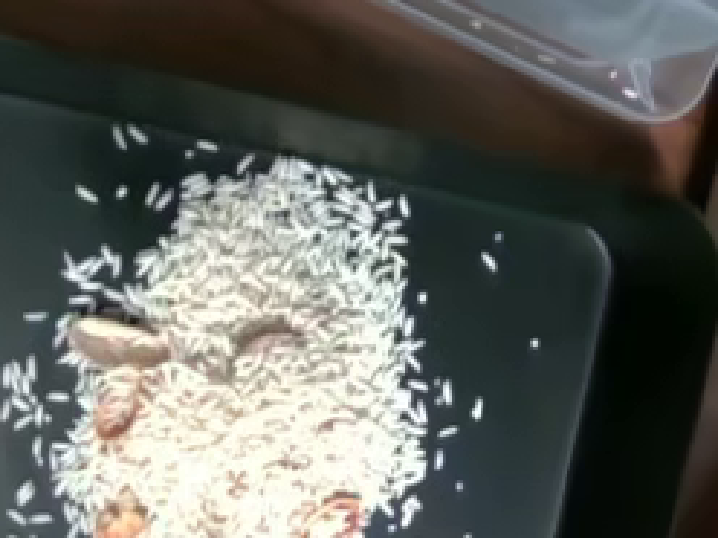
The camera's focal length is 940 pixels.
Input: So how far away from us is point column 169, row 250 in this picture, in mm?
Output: Approximately 258mm.
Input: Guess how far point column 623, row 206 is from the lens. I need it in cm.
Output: It's roughly 27.2cm from the lens.
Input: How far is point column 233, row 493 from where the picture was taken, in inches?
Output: Its depth is about 10.2in.
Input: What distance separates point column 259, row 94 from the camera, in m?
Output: Approximately 0.230m.
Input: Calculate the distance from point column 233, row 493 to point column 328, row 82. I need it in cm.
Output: My estimate is 12.0cm.
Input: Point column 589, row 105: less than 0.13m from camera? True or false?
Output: false
